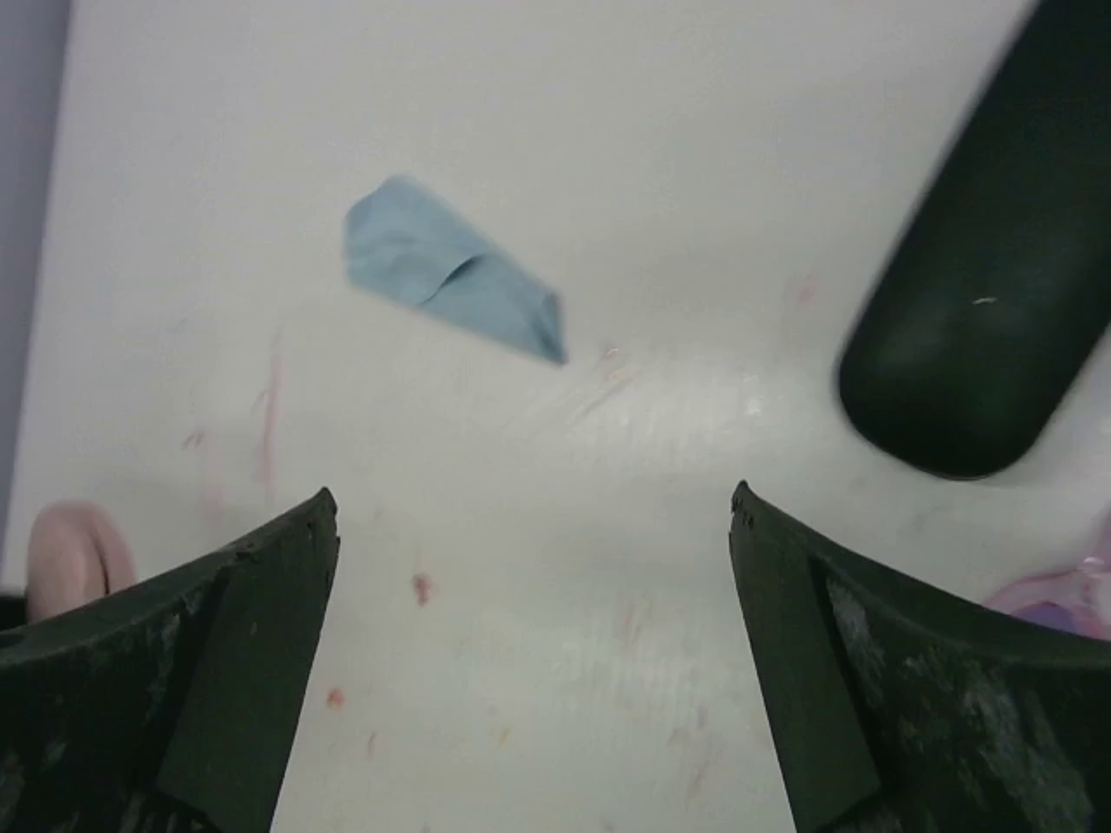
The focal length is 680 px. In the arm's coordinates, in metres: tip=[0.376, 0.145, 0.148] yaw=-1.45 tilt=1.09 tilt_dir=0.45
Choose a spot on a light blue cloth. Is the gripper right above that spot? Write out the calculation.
Light blue cloth: pixel (414, 252)
Going straight down, the gripper lands at: (728, 506)
Error right in the picture ≈ -0.158 m
Error up in the picture ≈ 0.131 m
Picture right, in the arm's axes = (cos(yaw), sin(yaw)) = (cos(-1.45), sin(-1.45)) = (0.121, -0.993)
Picture up, in the arm's axes = (-sin(yaw), cos(yaw)) = (0.993, 0.121)
Move = error right * picture right + error up * picture up = -0.158 * (0.121, -0.993) + 0.131 * (0.993, 0.121) = (0.111, 0.173) m
New position = tip + move = (0.376, 0.145) + (0.111, 0.173) = (0.487, 0.318) m
Length of the move = sqrt(0.111^2 + 0.173^2) = 0.206 m
Lined up (within 0.02 m)? 0.206 >= 0.02, so no
